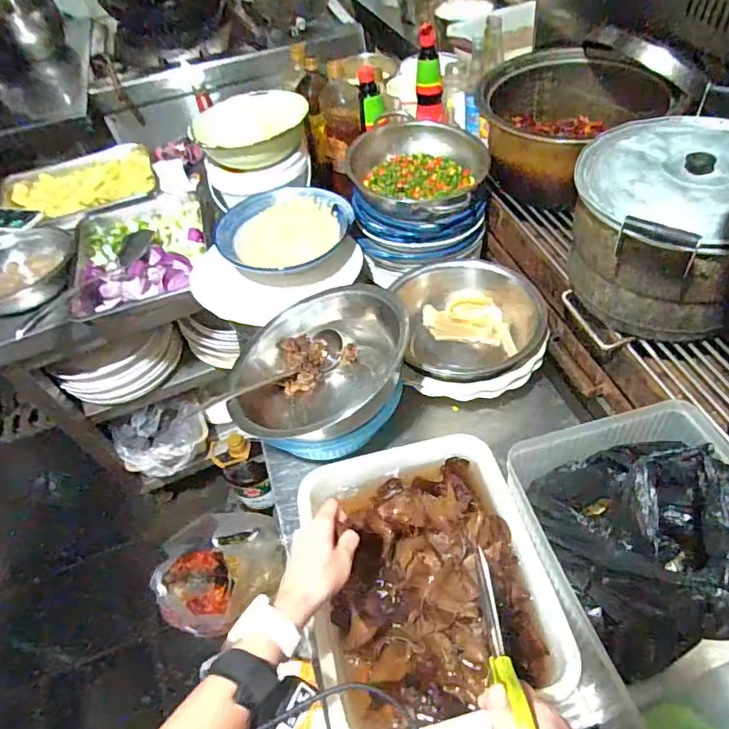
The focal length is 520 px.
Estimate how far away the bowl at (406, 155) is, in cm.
96.9
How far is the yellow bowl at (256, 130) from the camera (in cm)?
104.1
